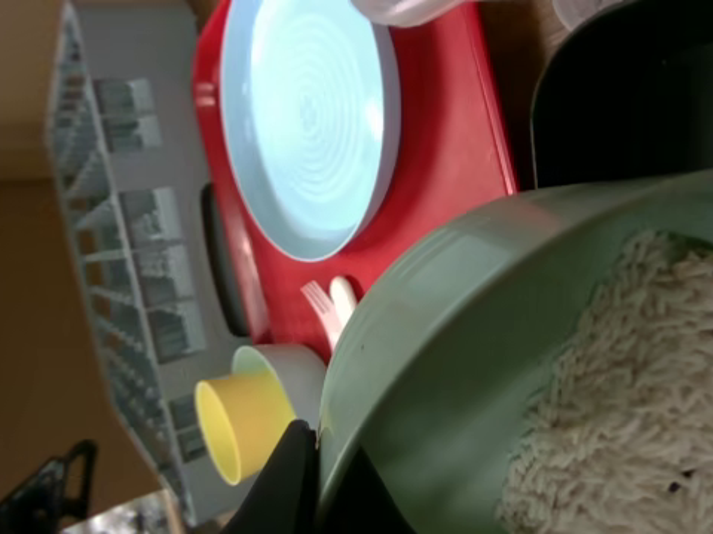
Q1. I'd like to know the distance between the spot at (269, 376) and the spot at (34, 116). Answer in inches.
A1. About 30.1 inches.

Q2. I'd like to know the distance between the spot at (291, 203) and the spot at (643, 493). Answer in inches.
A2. About 10.4 inches.

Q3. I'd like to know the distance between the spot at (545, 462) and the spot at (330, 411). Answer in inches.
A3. About 2.7 inches.

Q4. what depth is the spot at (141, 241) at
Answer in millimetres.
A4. I'd say 403 millimetres.

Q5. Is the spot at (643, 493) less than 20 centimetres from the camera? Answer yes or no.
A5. yes

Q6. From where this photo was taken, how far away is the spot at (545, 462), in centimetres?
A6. It's 12.2 centimetres away.

